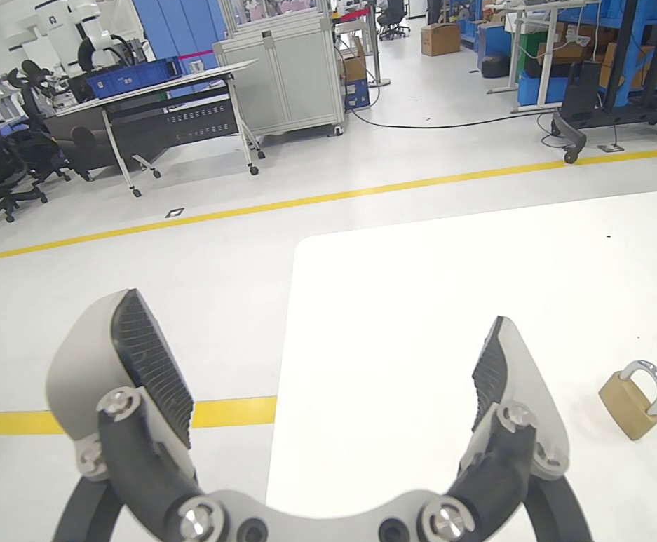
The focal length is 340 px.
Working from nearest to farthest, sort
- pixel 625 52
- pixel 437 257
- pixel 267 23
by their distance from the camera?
pixel 437 257
pixel 625 52
pixel 267 23

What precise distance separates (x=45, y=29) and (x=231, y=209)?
2.813m

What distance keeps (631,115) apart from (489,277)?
271.8 cm

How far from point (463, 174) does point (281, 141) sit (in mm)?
1950

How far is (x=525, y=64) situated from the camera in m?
3.063

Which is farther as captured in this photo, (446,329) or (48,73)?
(48,73)

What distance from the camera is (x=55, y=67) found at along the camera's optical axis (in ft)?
11.423

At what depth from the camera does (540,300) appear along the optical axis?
36.0 centimetres

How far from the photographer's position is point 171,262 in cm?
204.8

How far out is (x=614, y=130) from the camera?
92.44 inches

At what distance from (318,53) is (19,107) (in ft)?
10.980

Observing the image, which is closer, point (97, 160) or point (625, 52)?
point (625, 52)

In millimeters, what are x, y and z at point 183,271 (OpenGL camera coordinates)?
(-843, 0, -1954)

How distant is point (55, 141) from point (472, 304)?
4.345 meters

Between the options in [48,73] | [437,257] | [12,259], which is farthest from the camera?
[48,73]

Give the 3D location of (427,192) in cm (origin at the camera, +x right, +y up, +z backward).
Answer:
(62.8, 49.6, -217.7)

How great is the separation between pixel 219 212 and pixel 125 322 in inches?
100.09

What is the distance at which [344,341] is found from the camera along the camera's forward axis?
1.217 ft

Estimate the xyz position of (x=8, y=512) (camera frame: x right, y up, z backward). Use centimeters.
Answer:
(-110.7, -82.4, -99.9)

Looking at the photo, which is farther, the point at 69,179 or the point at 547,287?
the point at 69,179

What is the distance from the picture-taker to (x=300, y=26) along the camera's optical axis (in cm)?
293.3

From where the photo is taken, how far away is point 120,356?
0.281ft

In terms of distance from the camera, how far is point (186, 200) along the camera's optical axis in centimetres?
274.8
